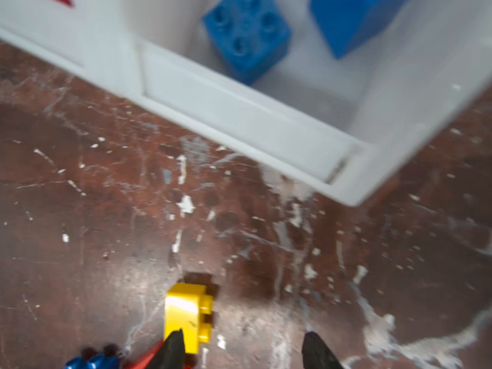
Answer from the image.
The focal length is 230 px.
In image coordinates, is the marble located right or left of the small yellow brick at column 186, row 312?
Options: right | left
left
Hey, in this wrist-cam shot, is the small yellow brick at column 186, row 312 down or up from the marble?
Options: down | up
down
